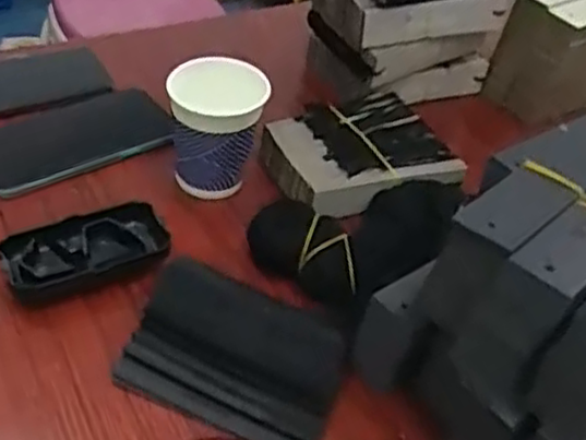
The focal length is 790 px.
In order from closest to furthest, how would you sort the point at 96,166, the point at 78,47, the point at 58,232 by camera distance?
the point at 58,232 → the point at 96,166 → the point at 78,47

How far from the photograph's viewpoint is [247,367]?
0.48 m

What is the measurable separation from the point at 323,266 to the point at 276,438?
126 millimetres

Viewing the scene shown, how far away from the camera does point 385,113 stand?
26.20 inches

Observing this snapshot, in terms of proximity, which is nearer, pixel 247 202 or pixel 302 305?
pixel 302 305

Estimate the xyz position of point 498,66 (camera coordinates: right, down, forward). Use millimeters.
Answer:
(184, -140, 741)

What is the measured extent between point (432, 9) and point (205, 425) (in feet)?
1.30

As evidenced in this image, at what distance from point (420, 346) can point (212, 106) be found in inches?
8.45

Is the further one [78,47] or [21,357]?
[78,47]

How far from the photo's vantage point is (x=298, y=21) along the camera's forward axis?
83.5cm

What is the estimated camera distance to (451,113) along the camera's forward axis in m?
0.76

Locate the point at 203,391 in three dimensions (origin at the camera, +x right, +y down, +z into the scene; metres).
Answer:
(-0.053, 0.101, 0.465)

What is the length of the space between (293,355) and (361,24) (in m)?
0.30

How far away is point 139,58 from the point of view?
751 mm

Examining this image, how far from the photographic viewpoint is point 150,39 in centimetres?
75.3

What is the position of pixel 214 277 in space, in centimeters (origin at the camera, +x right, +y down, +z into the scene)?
(-5.2, 3.8, 52.2)

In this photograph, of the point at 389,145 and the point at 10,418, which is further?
the point at 389,145

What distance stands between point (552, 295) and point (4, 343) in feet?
1.04

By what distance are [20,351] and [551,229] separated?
310 mm

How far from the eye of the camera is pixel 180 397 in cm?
46.0

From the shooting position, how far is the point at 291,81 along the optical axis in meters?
0.80

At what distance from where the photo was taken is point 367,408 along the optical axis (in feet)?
1.54

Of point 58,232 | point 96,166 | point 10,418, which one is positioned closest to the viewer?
point 10,418
